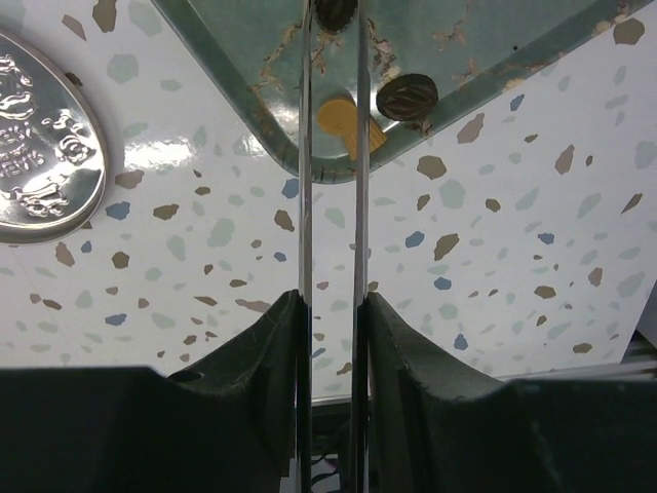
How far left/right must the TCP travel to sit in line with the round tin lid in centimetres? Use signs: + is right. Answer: -17.7
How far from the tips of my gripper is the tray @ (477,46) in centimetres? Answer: 18.1
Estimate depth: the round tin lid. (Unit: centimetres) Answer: 25.1
